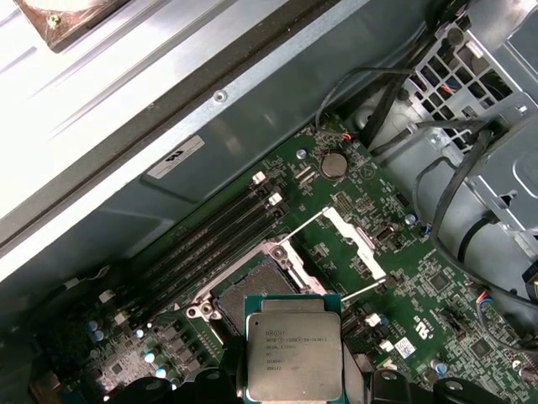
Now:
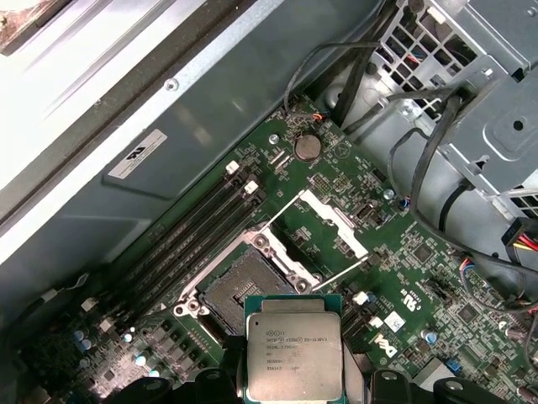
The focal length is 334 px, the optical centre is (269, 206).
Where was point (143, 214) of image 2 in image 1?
[169, 214]
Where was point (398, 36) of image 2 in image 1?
[433, 66]
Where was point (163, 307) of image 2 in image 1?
[177, 307]
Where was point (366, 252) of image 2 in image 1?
[384, 274]
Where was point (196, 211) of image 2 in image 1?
[218, 217]
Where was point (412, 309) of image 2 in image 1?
[424, 337]
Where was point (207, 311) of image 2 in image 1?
[219, 316]
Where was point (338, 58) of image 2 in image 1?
[370, 82]
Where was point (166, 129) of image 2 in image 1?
[204, 136]
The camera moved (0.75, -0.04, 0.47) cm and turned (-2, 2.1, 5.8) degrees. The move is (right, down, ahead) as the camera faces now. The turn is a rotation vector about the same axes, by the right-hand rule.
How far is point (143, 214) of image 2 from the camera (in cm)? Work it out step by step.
In image 1: (169, 214)
Lens distortion: small
Corrected for the turn = (169, 214) rotated by (2, -2.1, -5.8) degrees = (156, 213)
Disparity in x = 156 - 143 = 13 px
Pixels from centre = 156 - 269 = -113 px
Depth = (focal length · move right - pixels from centre · move ahead) / disparity = (334 · 0.75 - (-113) · 0.47) / 13 = (250.5 - (-53.11)) / 13 = 303.61 / 13 = 23.4 cm
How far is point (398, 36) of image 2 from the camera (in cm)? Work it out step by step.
In image 1: (433, 66)
Lens distortion: small
Corrected for the turn = (433, 66) rotated by (2, -2.1, -5.8) degrees = (405, 39)
Disparity in x = 405 - 398 = 7 px, too small to triangulate
Depth by eye ≈ 23.2 cm
